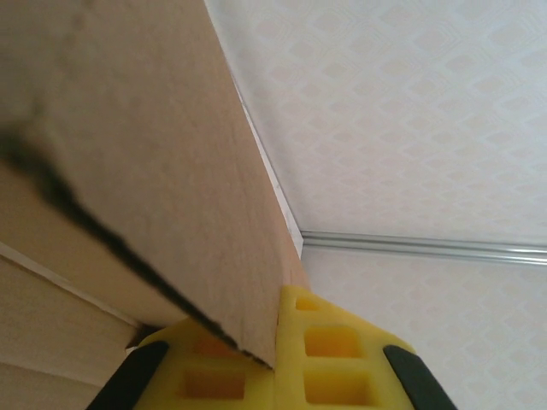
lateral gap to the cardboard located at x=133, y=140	Left: 0.021 m
